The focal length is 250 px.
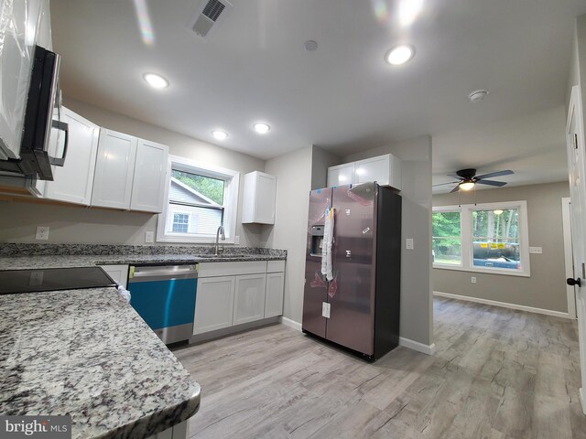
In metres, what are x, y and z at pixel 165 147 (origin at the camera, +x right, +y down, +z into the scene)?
(-1.44, -0.81, 2.82)

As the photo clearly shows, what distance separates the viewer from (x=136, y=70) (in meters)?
2.04

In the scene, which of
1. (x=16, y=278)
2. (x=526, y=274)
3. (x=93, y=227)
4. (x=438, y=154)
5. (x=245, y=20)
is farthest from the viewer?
(x=526, y=274)

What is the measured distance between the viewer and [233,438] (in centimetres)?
146

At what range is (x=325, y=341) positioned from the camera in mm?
2887

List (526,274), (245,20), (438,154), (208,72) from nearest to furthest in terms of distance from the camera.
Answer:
(245,20) → (208,72) → (438,154) → (526,274)

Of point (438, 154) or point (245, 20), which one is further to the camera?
point (438, 154)

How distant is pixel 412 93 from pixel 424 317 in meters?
2.28

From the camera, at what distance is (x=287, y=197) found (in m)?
3.67

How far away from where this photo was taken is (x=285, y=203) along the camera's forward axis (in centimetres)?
369

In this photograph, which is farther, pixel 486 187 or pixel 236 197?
pixel 486 187

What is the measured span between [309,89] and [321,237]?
1620 millimetres

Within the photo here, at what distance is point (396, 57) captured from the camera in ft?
5.81

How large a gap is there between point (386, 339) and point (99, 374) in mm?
2790

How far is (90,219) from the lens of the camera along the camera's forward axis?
2.56m

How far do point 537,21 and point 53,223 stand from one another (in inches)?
157

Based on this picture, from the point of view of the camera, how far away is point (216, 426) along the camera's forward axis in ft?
5.10

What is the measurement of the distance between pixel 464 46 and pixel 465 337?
3.31m

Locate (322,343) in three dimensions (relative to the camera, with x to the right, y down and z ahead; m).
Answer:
(0.34, 1.41, 2.85)

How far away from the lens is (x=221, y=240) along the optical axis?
3.53 metres

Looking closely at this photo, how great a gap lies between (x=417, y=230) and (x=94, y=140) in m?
3.44

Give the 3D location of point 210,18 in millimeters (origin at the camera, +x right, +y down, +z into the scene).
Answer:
(-506, -1228, 1529)

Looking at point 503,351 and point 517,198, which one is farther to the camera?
point 517,198
